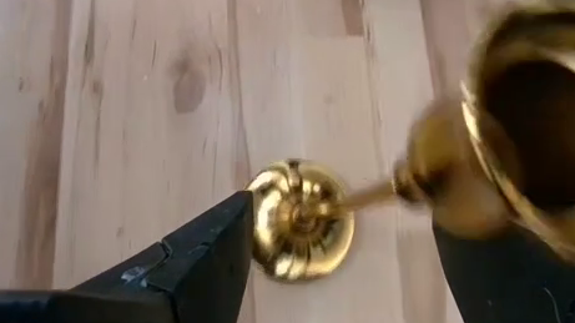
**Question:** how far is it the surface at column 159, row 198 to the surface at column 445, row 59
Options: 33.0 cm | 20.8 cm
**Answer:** 20.8 cm

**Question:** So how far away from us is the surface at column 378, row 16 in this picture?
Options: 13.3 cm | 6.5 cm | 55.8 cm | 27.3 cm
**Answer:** 27.3 cm

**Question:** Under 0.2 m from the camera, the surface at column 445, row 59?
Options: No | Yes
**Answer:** No

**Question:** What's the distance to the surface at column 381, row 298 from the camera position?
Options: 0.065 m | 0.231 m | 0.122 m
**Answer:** 0.231 m

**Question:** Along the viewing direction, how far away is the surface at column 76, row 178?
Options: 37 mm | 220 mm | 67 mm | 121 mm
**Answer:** 220 mm

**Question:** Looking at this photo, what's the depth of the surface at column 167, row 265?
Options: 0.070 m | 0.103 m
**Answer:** 0.070 m

